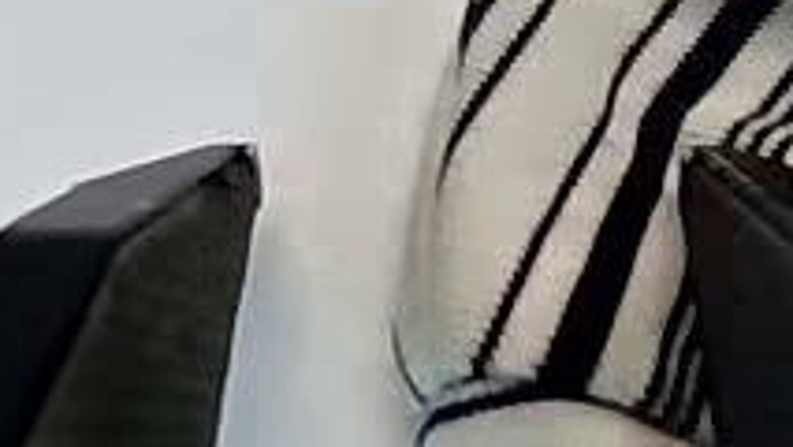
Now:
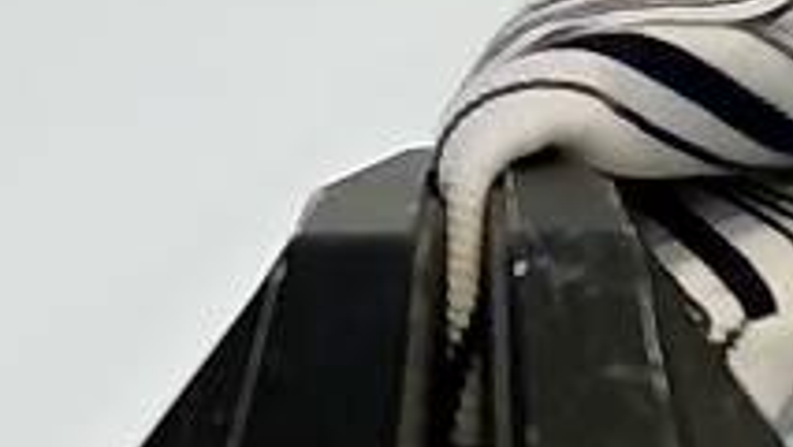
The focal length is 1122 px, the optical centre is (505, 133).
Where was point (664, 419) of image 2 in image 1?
on the gripper
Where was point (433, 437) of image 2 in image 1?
on the gripper
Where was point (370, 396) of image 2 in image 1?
on the gripper
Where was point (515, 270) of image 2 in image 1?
on the gripper
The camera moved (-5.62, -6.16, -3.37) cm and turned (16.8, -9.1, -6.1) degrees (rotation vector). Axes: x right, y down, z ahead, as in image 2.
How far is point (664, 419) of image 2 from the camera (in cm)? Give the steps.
Match in image 1: it moves with the camera, so can't triangulate
Depth ≈ 6.3 cm
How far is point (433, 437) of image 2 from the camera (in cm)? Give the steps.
Match in image 1: it moves with the camera, so can't triangulate
Depth ≈ 6.4 cm
